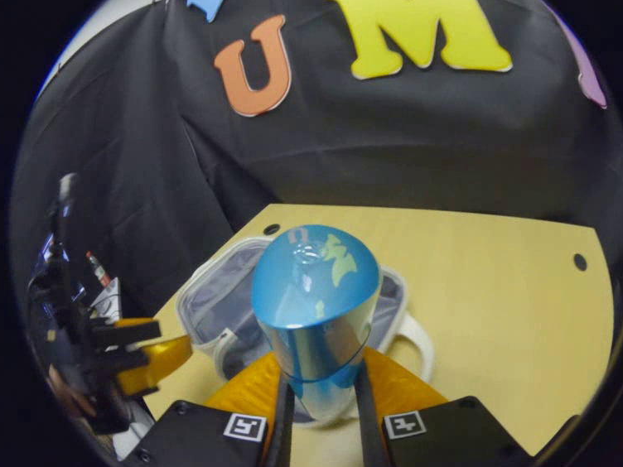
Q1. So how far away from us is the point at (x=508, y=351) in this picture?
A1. Roughly 28.3 cm from the viewpoint.

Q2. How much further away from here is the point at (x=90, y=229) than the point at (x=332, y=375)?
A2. by 80.5 cm

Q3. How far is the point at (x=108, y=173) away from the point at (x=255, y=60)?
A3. Best guess: 67.5 cm.

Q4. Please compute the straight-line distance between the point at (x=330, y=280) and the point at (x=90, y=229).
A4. 126.8 cm

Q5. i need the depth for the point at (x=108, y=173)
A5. Roughly 77.1 cm from the viewpoint.

